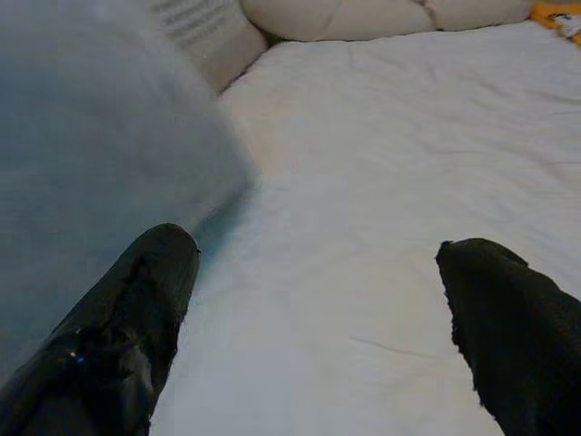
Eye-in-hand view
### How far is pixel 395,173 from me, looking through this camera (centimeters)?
44.1 cm

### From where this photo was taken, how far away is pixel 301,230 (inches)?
14.6 in

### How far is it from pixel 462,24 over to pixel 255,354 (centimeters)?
98.1 cm

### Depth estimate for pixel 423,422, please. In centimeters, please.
22.0 cm

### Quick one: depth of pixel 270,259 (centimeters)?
34.1 cm

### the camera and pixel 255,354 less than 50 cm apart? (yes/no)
yes

